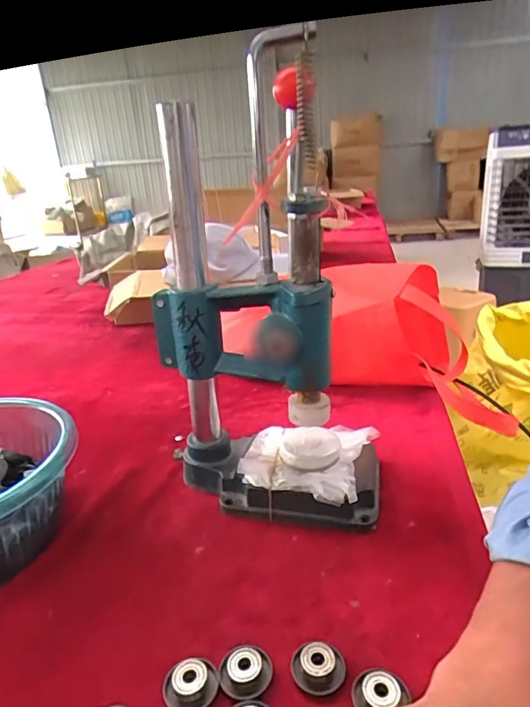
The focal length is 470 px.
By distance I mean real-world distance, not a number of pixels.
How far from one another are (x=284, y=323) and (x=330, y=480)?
145 mm

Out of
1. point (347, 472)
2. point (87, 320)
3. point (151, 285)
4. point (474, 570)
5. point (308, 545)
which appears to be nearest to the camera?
point (474, 570)

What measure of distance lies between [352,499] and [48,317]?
90.9 cm

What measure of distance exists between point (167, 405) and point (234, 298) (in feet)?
0.970

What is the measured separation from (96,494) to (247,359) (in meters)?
0.211

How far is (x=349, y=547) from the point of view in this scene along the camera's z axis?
0.396 meters

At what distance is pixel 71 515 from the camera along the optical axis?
448 millimetres

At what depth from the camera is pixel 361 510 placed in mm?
419

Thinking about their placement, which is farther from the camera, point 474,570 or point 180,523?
point 180,523

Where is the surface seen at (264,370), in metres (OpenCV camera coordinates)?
(0.000, 0.016, 0.434)

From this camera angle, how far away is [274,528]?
0.418 meters

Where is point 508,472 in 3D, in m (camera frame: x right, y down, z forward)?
(0.567, 0.278, 1.094)

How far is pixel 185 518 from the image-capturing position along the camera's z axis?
0.440 meters

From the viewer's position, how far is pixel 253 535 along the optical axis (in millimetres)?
414

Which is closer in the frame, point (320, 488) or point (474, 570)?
point (474, 570)

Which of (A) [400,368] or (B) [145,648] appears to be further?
(A) [400,368]

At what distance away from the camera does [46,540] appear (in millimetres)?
409

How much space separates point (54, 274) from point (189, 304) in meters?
1.362

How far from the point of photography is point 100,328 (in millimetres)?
1001

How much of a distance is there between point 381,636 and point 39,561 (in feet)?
0.907

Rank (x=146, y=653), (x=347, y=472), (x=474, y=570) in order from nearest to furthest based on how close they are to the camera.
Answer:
(x=146, y=653)
(x=474, y=570)
(x=347, y=472)

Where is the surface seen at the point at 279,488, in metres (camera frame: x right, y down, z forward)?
(0.013, 0.121, 0.420)

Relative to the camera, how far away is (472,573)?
35.9 cm
